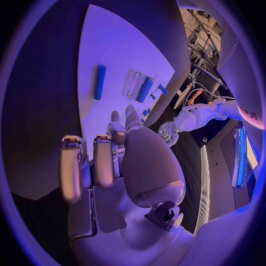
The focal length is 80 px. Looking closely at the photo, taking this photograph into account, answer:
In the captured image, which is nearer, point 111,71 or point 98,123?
point 111,71

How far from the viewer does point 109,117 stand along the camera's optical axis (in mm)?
201

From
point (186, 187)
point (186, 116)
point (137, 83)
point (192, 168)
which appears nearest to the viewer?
point (137, 83)

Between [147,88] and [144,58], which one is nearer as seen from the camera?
[144,58]

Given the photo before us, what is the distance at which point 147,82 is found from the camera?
166 millimetres

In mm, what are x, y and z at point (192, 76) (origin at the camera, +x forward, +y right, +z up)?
(870, 1036, 773)

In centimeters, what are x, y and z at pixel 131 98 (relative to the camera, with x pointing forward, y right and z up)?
(21.3, 0.1, 8.2)

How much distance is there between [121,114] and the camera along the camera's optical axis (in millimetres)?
234

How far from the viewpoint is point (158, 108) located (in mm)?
528

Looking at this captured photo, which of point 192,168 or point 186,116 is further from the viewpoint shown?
point 192,168

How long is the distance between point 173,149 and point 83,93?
1580 mm

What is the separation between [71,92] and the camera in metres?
0.090

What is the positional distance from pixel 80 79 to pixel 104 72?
3.9cm

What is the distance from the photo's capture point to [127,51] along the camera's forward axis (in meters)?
0.102

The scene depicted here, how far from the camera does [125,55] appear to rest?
10.7 cm

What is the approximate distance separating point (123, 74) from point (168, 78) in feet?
0.826

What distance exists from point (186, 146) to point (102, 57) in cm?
223.4

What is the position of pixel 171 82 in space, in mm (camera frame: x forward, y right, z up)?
(350, 229, 228)

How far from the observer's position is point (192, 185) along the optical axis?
1.131 m

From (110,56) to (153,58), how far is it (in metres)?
0.120

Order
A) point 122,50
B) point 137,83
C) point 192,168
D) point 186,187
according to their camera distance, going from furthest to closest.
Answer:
point 192,168 → point 186,187 → point 137,83 → point 122,50

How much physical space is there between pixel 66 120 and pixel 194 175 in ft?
7.349

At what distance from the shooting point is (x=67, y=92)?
87mm
